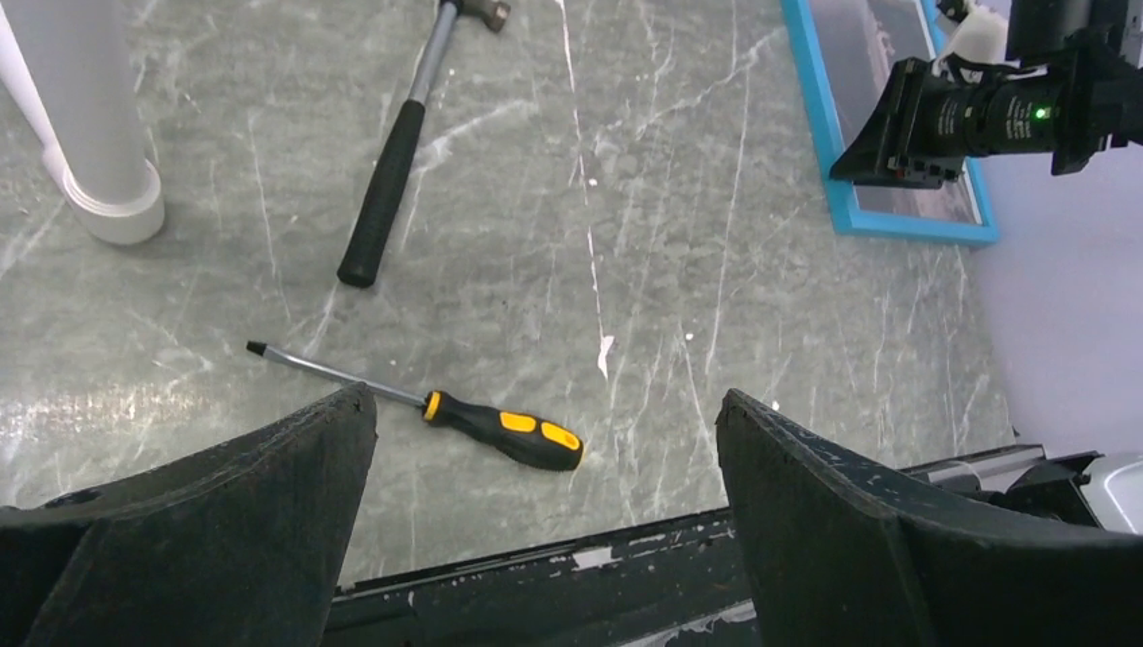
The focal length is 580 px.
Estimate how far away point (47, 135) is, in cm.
25.8
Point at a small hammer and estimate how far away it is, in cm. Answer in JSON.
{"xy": [410, 115], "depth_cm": 36.4}
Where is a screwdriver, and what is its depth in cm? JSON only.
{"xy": [530, 438], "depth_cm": 34.6}
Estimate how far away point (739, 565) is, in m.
0.44
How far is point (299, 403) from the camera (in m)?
0.31
